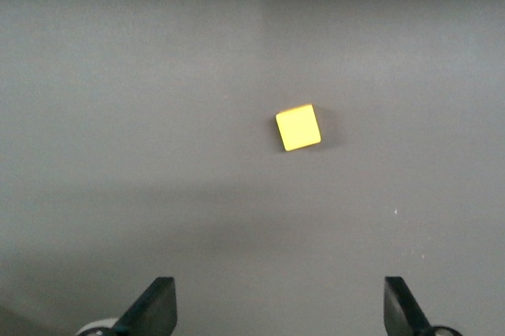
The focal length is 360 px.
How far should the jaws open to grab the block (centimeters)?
I'd say 5.0 cm.

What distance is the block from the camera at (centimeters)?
I'd say 47.6 cm.

